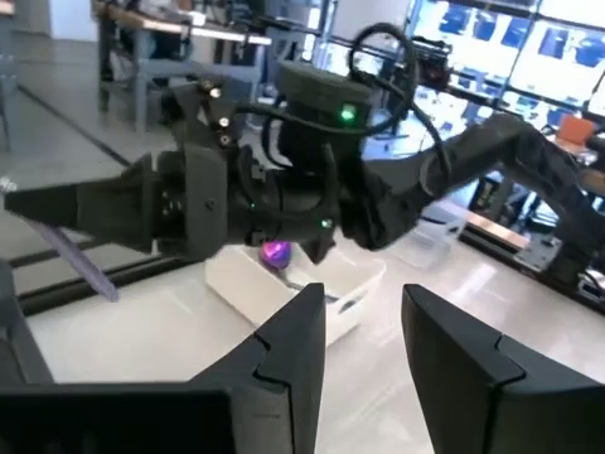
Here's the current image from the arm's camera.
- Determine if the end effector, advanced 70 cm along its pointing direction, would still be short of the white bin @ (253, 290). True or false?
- false
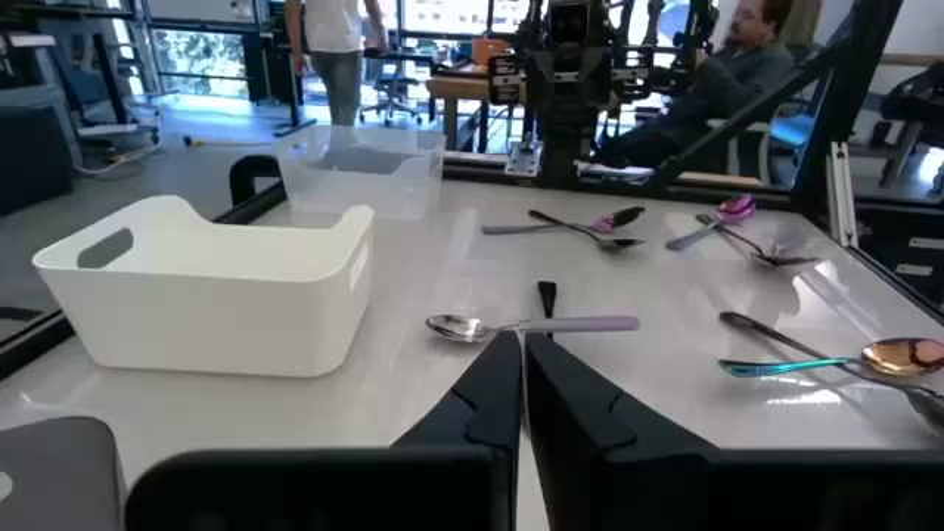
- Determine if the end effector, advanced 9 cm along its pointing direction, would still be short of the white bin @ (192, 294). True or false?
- true
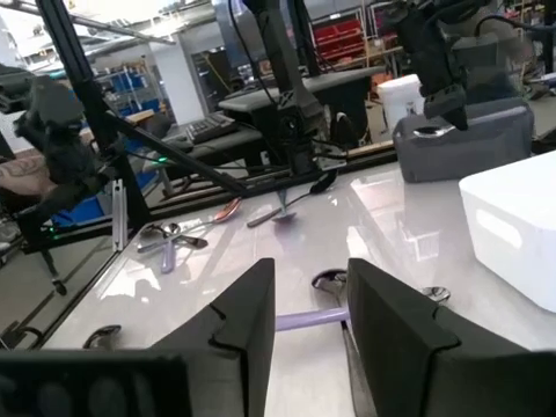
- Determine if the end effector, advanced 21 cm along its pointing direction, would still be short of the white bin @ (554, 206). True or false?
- true
